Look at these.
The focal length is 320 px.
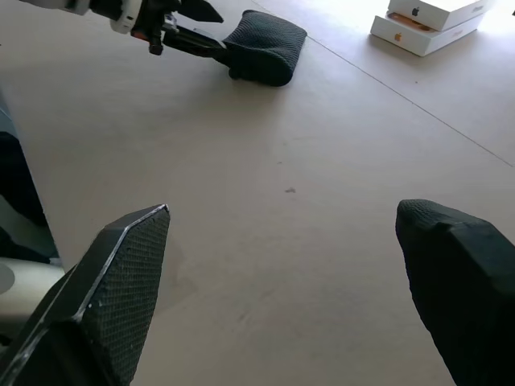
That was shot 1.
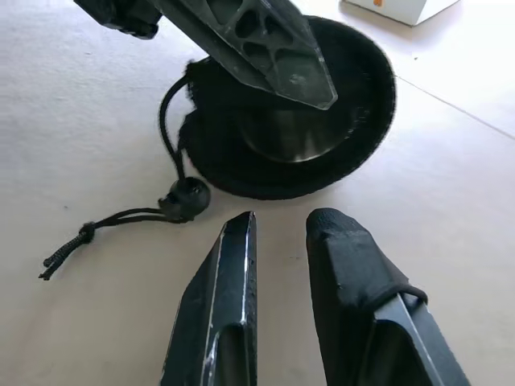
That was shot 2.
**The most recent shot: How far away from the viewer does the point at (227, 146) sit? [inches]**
That's 5.6 inches.

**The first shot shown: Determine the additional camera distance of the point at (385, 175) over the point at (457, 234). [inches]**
by 8.7 inches

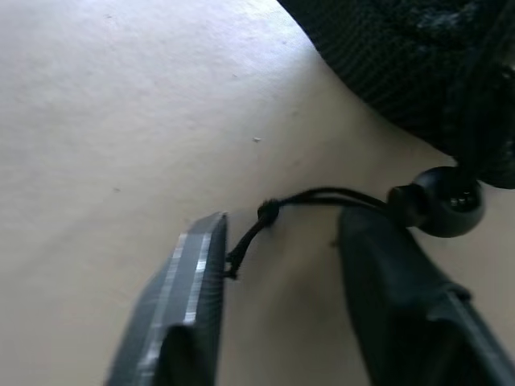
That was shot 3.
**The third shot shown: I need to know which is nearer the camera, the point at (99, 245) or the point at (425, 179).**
The point at (425, 179), it seems.

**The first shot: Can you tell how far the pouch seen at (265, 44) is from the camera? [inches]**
Roughly 15.2 inches from the viewpoint.

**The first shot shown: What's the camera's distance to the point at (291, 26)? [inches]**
I'd estimate 16.9 inches.

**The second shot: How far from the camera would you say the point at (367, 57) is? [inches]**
About 4.8 inches.

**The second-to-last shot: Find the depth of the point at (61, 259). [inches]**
Its depth is about 5.0 inches.

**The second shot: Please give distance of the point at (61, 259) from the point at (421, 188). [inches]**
Estimated: 6.5 inches.

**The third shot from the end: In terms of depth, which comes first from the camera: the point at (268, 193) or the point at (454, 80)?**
The point at (268, 193), by the look of it.

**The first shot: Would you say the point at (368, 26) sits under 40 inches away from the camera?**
Yes.

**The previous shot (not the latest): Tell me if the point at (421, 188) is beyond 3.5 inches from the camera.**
Yes.

